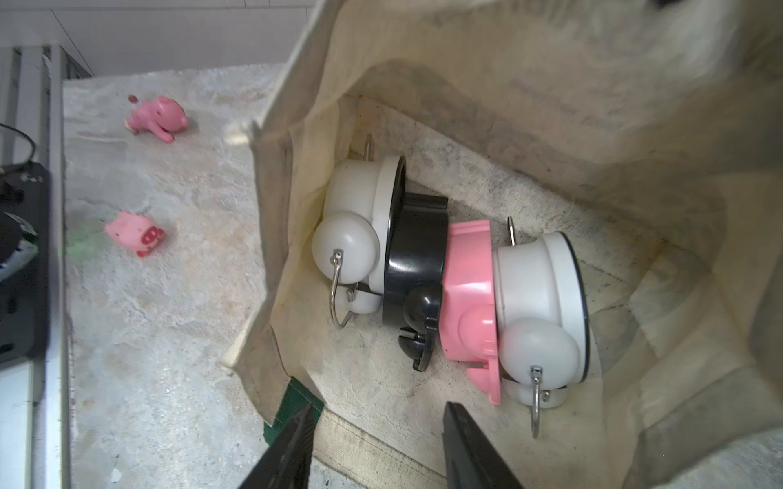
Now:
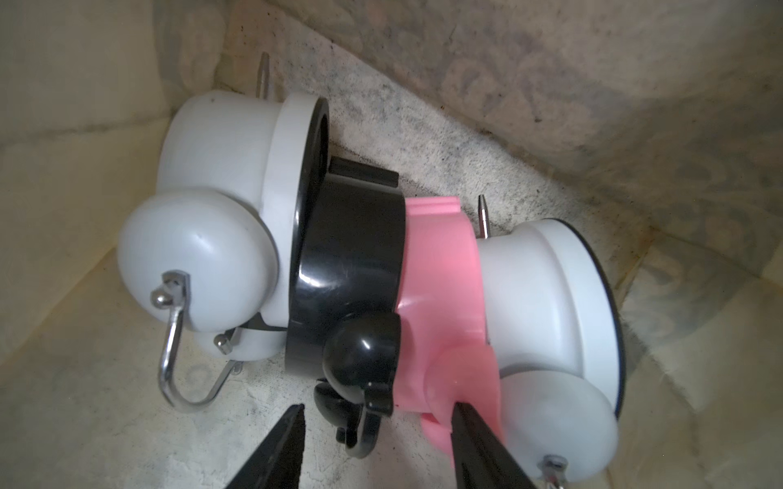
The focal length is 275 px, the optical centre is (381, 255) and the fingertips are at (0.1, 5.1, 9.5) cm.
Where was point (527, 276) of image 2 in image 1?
[532, 269]
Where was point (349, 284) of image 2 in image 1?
[415, 269]
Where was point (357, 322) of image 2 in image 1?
[421, 288]
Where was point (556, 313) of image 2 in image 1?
[546, 290]
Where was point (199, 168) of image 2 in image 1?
[343, 201]
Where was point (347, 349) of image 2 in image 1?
[417, 302]
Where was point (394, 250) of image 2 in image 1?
[439, 252]
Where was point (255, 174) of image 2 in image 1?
[369, 204]
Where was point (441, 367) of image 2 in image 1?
[466, 319]
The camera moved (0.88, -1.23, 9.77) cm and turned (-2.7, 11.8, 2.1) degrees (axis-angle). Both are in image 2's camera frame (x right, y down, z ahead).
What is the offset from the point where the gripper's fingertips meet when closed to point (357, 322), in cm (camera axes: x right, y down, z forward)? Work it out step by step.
Same point in image 1: (421, 288)
Lens distortion: small
With the camera's turn undone = (421, 288) rotated by (2.7, -11.8, -2.1) degrees = (365, 274)
Parallax in y = 274 - 322 = -48 px
Pixels from centre = 274 - 255 = 19 px
Depth = (focal length · move down - pixels from centre · move ahead) / parallax = (275 · (-1.23) - 19 · 9.77) / (-48) = (-338.25 - 185.63) / (-48) = -523.88 / (-48) = 10.9 cm
Right of the camera ≈ -1.0 cm
Down from the camera ≈ 2.5 cm
Offset = (right, down, depth) - fingertips = (-1.0, 2.5, 10.9) - (0.1, 5.1, 9.5) = (-1.1, -2.6, 1.4) cm
Between the fingers? no
